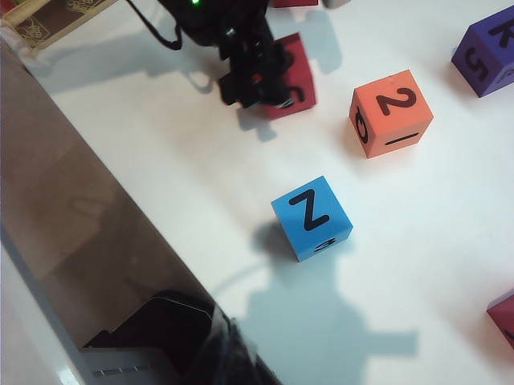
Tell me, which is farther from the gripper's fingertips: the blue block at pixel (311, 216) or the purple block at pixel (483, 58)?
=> the purple block
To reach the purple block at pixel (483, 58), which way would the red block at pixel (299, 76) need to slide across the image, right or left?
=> right
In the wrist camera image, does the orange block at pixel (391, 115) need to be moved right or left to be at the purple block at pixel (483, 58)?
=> right
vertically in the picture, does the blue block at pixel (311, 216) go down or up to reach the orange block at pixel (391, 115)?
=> up
